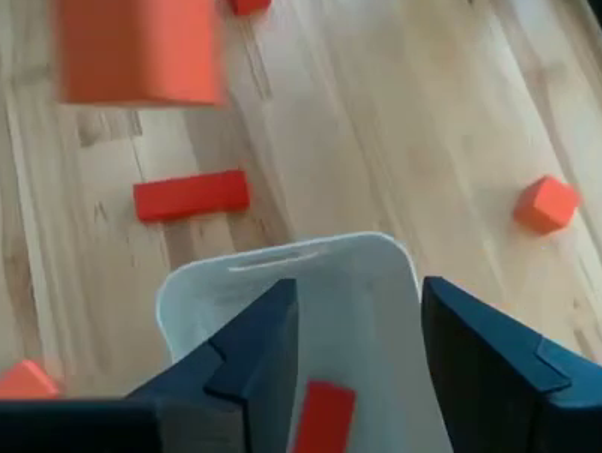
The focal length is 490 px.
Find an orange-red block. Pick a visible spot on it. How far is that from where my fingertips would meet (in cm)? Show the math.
Where the fingertips would meet: at (365, 297), depth: about 10.9 cm
Orange-red block: at (547, 203), depth: about 34.6 cm
Forward = object depth - fingertip depth = 34.6 - 10.9 = 23.7 cm
Right of the fingertips: about 15.3 cm
Down from the fingertips: about -2.7 cm
Distance = sqrt(forward^2 + right^2 + down^2) = sqrt(23.7^2 + 15.3^2 + (-2.7)^2) = 28.3 cm
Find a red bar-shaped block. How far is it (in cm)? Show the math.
Pixel: (328, 401)
Edges: (299, 430), (346, 441)
Span in pixels = sqrt((346 - 299)^2 + (441 - 430)^2) = 48 px
Physical span: about 3.0 cm
Depth = focal length * physical span / span in pixels = 490 * 3.0 / 48 = 30.6 cm
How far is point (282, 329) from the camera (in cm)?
8.0
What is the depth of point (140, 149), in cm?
34.8
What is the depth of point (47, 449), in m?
0.036
